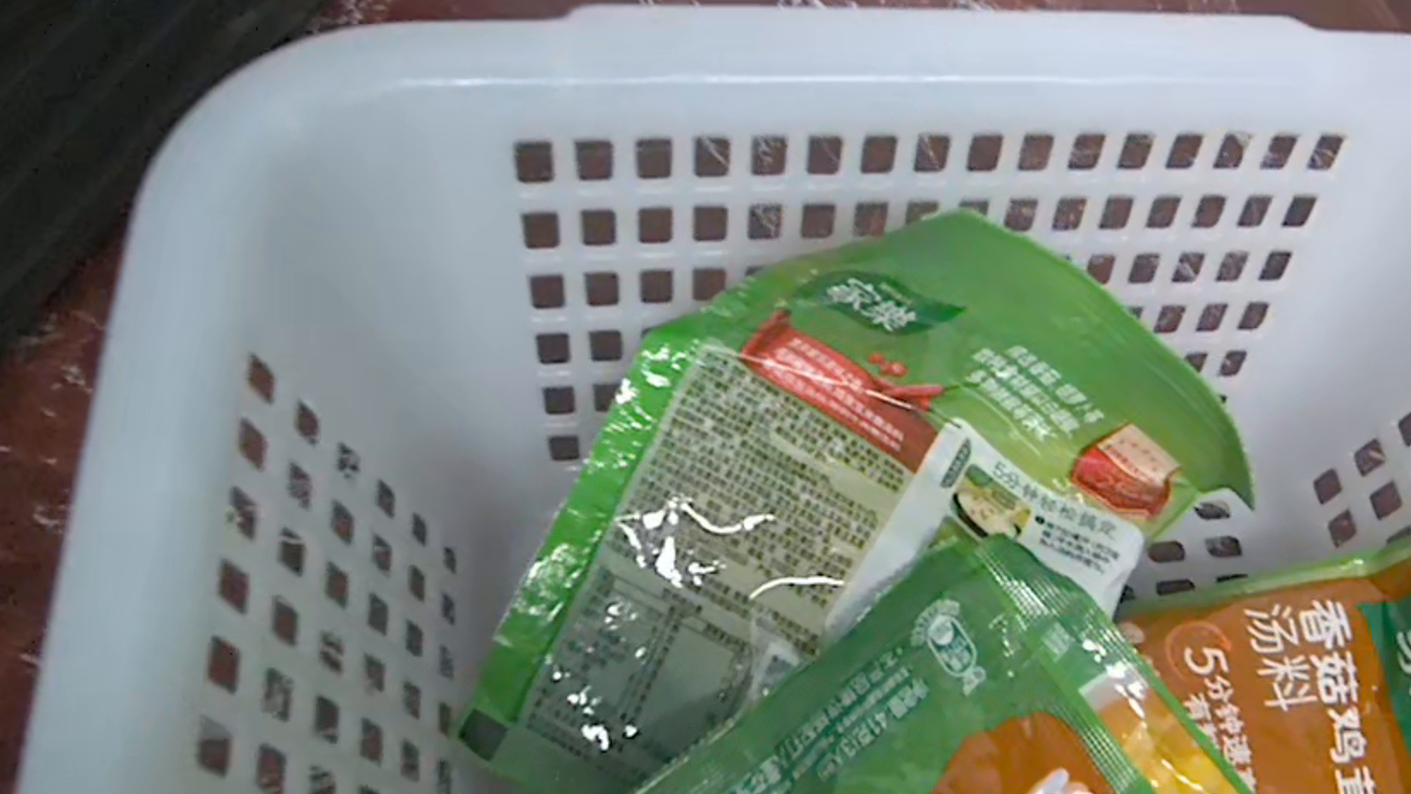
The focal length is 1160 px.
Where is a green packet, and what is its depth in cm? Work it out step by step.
Location: (922, 390)
Edges: (511, 605), (1164, 345)
Size in pixels = sqrt((1164 - 511)^2 + (605 - 345)^2) = 703 px
Actual size ≈ 14.0 cm
Depth = focal length * actual size / size in pixels = 1160 * 14.0 / 703 = 23.1 cm
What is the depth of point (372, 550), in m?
0.206
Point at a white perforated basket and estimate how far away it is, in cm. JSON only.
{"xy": [428, 212], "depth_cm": 20.1}
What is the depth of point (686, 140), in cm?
20.5
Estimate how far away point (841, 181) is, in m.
0.218
